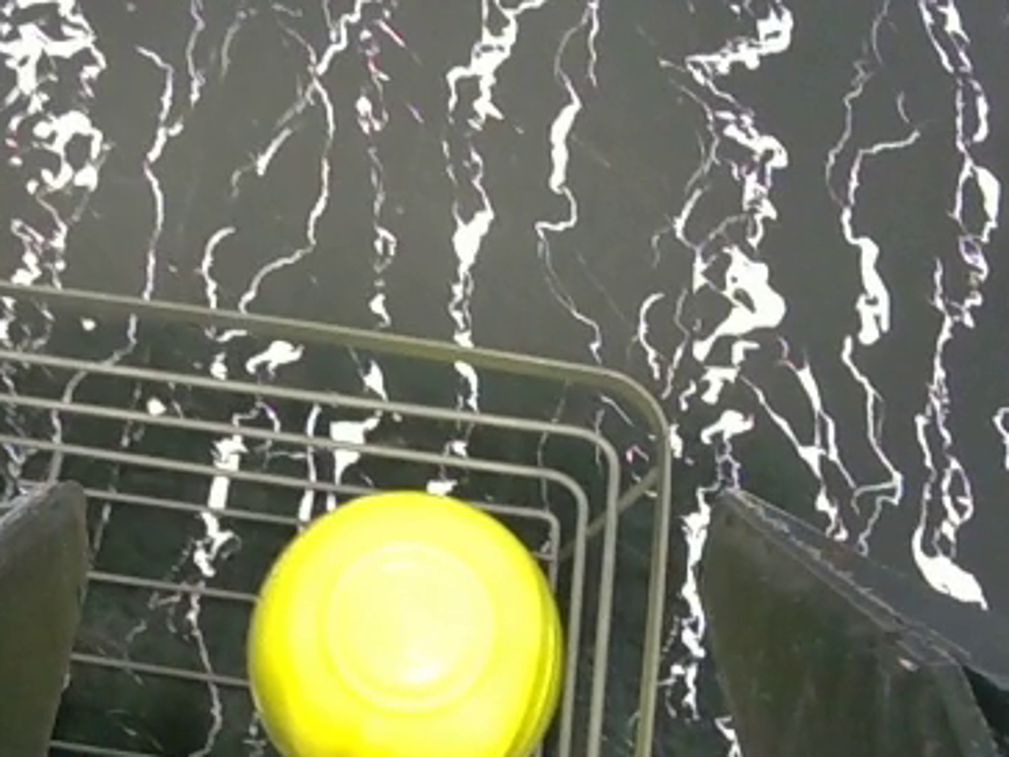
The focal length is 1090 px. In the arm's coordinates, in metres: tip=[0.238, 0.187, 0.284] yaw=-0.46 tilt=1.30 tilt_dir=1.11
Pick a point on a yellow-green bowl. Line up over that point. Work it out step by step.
Yellow-green bowl: at (403, 641)
Where the gripper would land: (395, 709)
Error right in the picture ~ 0.002 m
Error up in the picture ~ 0.020 m
Picture right, in the arm's axes = (cos(yaw), sin(yaw)) = (cos(-0.46), sin(-0.46)) = (0.896, -0.444)
Picture up, in the arm's axes = (-sin(yaw), cos(yaw)) = (0.444, 0.896)
Move = error right * picture right + error up * picture up = 0.002 * (0.896, -0.444) + 0.020 * (0.444, 0.896) = (0.011, 0.017) m
New position = tip + move = (0.238, 0.187) + (0.011, 0.017) = (0.249, 0.204) m
Distance to move = sqrt(0.011**2 + 0.017**2) = 0.02025 m
Already lined up (within 0.02 m)? 0.02025 >= 0.02, so no
